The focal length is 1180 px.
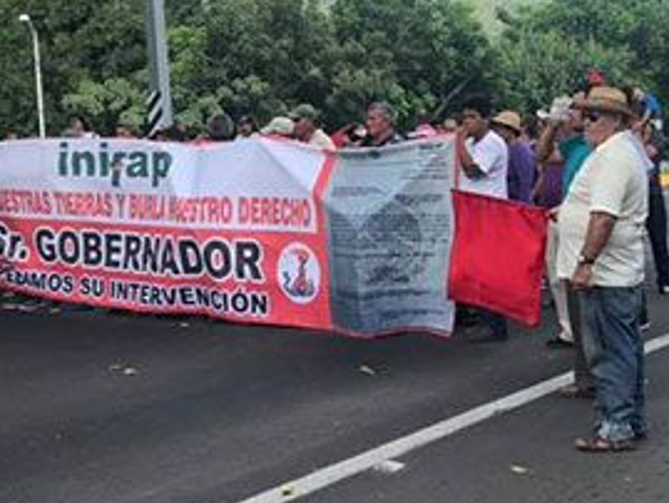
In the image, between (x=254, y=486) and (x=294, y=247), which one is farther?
(x=294, y=247)

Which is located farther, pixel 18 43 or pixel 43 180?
pixel 18 43

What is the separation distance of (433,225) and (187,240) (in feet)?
7.73

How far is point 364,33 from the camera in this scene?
133 feet

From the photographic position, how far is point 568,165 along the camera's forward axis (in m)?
8.17

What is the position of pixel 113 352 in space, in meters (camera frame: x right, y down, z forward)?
(-1.61, 0.73, 8.76)

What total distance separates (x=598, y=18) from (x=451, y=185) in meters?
41.6

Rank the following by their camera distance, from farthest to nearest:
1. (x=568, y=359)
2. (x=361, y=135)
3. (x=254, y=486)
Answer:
(x=361, y=135) → (x=568, y=359) → (x=254, y=486)

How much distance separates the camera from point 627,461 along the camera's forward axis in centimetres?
566

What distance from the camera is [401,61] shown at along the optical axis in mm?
40701

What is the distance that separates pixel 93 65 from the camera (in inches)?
1765

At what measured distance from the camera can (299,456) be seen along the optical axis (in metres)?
5.94

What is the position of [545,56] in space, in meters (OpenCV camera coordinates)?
(7.89, -7.28, 43.46)

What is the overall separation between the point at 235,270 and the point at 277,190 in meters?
0.77

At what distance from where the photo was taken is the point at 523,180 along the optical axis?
908 centimetres

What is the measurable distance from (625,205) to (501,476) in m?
1.49

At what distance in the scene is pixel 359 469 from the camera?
18.7 ft

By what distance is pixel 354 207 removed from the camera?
8.54 m

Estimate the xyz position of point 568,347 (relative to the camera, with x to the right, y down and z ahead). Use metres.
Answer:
(1.63, 0.67, 8.17)

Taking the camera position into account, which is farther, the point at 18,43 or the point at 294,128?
the point at 18,43

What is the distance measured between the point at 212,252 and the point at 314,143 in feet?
4.20

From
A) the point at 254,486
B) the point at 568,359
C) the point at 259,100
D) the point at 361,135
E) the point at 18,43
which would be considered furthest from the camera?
the point at 18,43

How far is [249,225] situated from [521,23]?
42.0m
